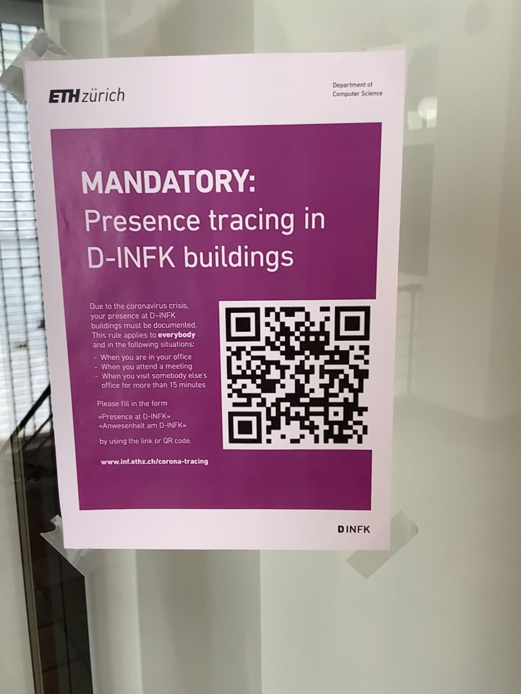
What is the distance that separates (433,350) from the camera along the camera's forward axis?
35.8 inches

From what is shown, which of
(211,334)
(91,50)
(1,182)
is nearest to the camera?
(211,334)

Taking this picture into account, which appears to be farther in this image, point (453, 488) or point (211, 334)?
point (453, 488)

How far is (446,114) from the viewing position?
85 centimetres

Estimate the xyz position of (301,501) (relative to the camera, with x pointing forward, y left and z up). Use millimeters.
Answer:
(443, -26, -99)

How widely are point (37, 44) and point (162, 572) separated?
0.70 metres

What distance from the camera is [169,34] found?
85 centimetres

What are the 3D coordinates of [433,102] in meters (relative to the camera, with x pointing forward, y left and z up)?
(0.86, -0.21, 0.30)

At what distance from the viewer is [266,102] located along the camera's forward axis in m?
0.38

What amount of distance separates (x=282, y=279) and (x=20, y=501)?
0.70 meters

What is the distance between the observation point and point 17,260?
2.90ft

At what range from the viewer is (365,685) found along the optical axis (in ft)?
3.52

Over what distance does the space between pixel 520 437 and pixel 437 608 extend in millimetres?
290

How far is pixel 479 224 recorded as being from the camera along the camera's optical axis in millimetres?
849

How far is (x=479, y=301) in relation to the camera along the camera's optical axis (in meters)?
0.87

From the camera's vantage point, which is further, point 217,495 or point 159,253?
point 217,495

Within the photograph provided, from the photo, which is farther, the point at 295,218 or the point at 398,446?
the point at 398,446

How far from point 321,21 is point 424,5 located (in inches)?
5.8

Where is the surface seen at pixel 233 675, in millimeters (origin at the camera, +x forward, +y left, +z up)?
(1155, 45, -551)

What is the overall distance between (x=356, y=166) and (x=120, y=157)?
13 centimetres

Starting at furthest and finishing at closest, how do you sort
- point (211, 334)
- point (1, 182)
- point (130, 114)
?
point (1, 182)
point (211, 334)
point (130, 114)

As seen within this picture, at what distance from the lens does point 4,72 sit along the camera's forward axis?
435mm

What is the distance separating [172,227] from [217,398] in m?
0.11
